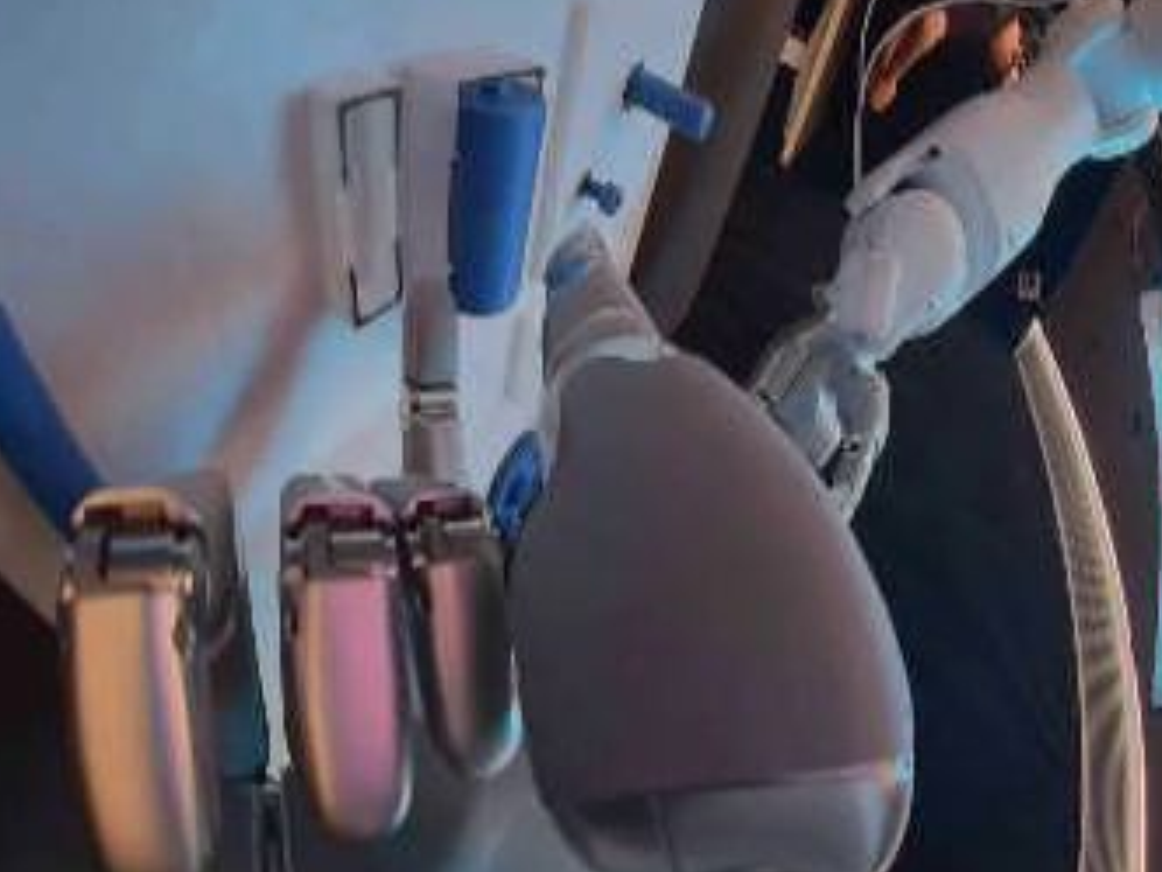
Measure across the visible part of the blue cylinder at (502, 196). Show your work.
Actual span ~ 2.5 cm
Endpoints: (449, 191), (533, 200)
Span in pixels = sqrt((533 - 449)**2 + (200 - 191)**2) = 84 px
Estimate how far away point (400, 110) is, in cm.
10.8
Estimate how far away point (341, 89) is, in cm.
9.8
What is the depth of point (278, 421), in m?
0.14
